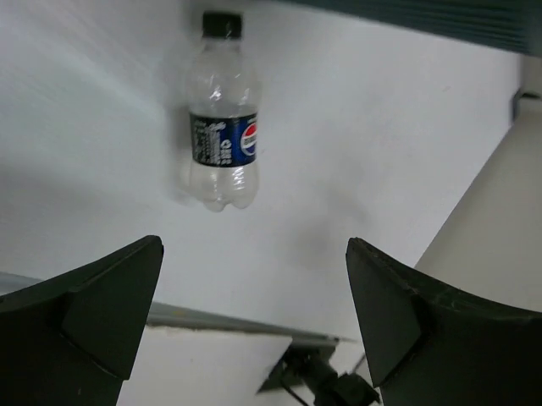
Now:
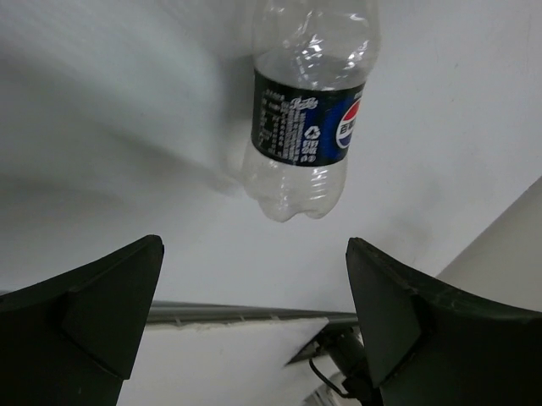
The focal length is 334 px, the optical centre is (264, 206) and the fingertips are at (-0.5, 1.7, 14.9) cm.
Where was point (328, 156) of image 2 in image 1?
[239, 159]
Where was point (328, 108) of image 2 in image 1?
[233, 128]
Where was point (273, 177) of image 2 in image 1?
[207, 177]
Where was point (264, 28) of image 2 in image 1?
[192, 88]
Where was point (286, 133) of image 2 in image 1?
[210, 146]
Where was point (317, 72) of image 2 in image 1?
[222, 107]
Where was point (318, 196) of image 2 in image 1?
[239, 188]
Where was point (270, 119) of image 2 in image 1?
[200, 139]
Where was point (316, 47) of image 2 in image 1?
[219, 94]
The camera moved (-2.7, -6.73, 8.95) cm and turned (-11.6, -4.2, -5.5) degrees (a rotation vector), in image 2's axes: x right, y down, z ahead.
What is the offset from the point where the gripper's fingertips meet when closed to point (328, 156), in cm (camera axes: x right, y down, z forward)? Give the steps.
Match in image 1: (239, 159)
Lens distortion: small
With the camera's turn undone = (239, 159) rotated by (11.6, 4.2, 5.5) degrees = (271, 86)
Parallax in y = 86 - 156 = -70 px
Pixels from centre = 86 - 206 = -120 px
Depth = (focal length · move down - pixels from centre · move ahead) / parallax = (334 · (-6.73) - (-120) · 8.95) / (-70) = (-2247.82 - (-1074)) / (-70) = -1173.82 / (-70) = 16.8 cm
Right of the camera = (x - centre x) · depth / focal length = (328 - 264) · 16.8 / 334 = 3.2 cm
Down from the camera = (y - centre y) · depth / focal length = (156 - 206) · 16.8 / 334 = -2.5 cm
From the fingertips = (right, down, depth) - fingertips = (3.2, -2.5, 16.8) - (-0.5, 1.7, 14.9) = (3.7, -4.2, 1.9) cm
Is that point where the fingertips would close? no
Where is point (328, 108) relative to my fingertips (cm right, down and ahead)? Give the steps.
Match in image 1: (233, 128)
Lens distortion: small
With the camera's turn undone = (233, 128) rotated by (11.6, 4.2, 5.5) degrees = (268, 51)
Parallax in x = 268 - 328 = -60 px
Pixels from centre = 268 - 264 = 4 px
Depth = (focal length · move right - pixels from centre · move ahead) / parallax = (334 · (-2.7) - 4 · 8.95) / (-60) = (-901.8 - 35.8) / (-60) = -937.6 / (-60) = 15.6 cm
Right of the camera = (x - centre x) · depth / focal length = (328 - 264) · 15.6 / 334 = 3.0 cm
Down from the camera = (y - centre y) · depth / focal length = (108 - 206) · 15.6 / 334 = -4.6 cm
From the fingertips = (right, down, depth) - fingertips = (3.0, -4.6, 15.6) - (-0.5, 1.7, 14.9) = (3.5, -6.3, 0.7) cm
Is that point where the fingertips would close? no
